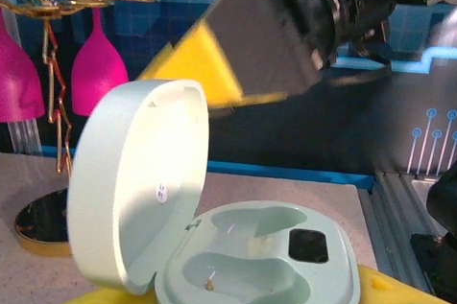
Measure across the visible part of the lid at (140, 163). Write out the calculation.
Real size ≈ 3.9 cm
Edges: (117, 288), (156, 80)
Size in the image = √((156 − 117)² + (288 − 80)²) = 212 px
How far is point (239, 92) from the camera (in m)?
0.15
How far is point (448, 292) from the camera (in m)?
0.42
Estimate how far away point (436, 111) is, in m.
0.67
